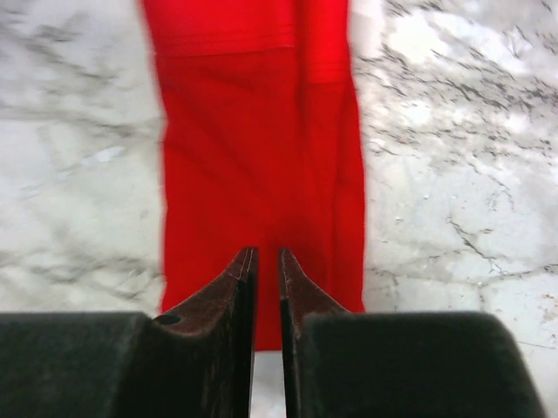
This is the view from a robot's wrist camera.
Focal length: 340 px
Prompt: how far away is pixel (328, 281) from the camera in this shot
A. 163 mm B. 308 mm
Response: A.

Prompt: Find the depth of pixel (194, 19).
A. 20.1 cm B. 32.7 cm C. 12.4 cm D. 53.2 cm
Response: C.

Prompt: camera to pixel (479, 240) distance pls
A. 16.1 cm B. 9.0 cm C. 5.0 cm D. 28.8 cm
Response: A.

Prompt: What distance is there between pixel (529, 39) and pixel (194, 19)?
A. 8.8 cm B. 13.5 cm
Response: B.

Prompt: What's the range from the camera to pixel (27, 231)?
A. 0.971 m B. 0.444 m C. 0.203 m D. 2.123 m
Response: C.

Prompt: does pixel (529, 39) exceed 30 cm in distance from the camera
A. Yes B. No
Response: B.

